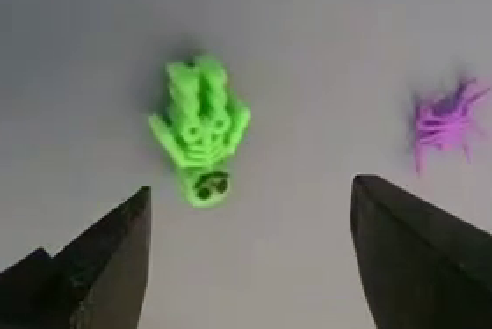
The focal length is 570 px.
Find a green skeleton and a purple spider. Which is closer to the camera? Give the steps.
Green skeleton: pixel (202, 131), depth ≈ 12.1 cm
Purple spider: pixel (445, 115), depth ≈ 16.6 cm
Comparison: 12.1 < 16.6
Answer: green skeleton
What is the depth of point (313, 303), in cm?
20.2
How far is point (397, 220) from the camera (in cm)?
8.5
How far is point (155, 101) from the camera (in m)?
0.128
